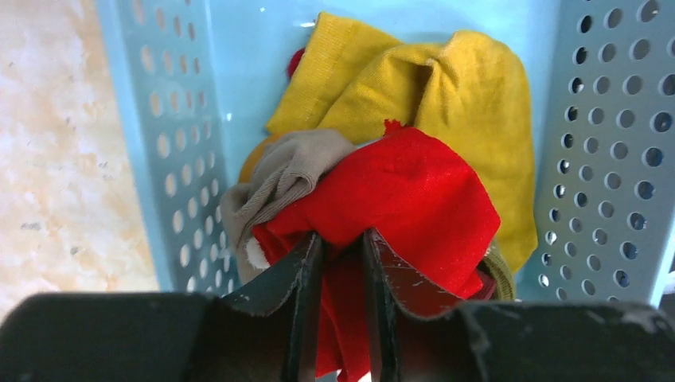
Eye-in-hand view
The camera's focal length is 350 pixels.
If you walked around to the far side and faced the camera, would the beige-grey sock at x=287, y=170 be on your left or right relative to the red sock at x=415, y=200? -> Right
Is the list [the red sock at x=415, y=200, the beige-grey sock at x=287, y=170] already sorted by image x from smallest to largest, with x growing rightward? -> No
